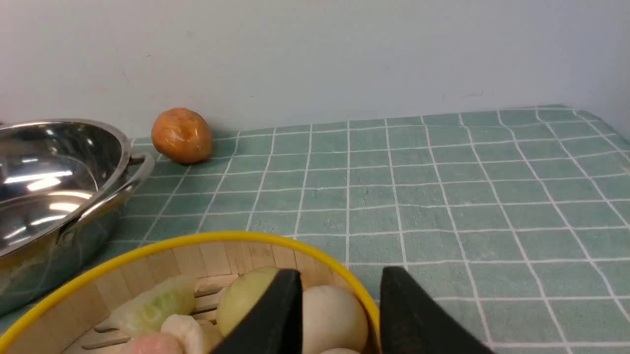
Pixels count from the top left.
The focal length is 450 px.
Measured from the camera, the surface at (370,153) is 48.4 cm away.
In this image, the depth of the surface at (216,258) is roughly 32.0 cm.
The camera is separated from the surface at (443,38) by 48.5 cm.
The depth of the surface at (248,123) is 56.3 cm.
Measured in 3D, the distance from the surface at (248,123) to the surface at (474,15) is 28.6 cm.
